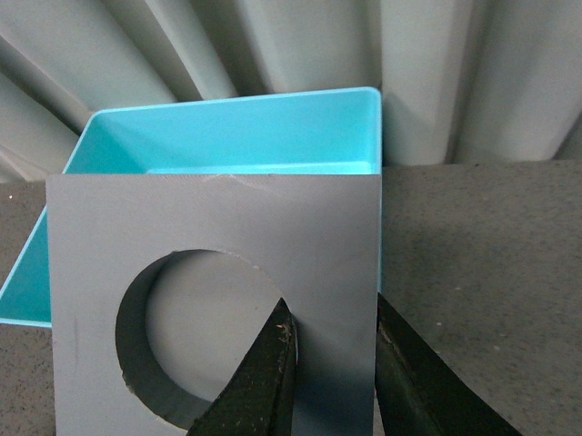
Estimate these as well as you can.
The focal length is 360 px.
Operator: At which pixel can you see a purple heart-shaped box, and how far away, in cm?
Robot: I don't see any purple heart-shaped box in this image.
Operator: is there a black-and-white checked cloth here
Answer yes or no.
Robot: no
Operator: From where this photo was taken, how far away is the blue box located at column 228, row 136 (cm)?
Robot: Maybe 41 centimetres.
Operator: Estimate how far from the lens point column 285, row 224 is. Measure in cm.
Robot: Looks like 9 centimetres.
